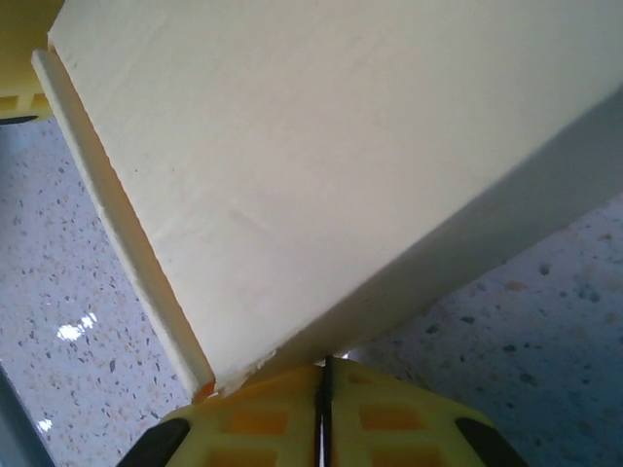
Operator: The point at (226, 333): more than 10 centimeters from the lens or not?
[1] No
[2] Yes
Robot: [1] No
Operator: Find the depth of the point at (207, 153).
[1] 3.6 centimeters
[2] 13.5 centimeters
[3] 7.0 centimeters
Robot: [3] 7.0 centimeters
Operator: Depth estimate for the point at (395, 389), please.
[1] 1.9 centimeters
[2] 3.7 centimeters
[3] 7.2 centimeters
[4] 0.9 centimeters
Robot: [3] 7.2 centimeters
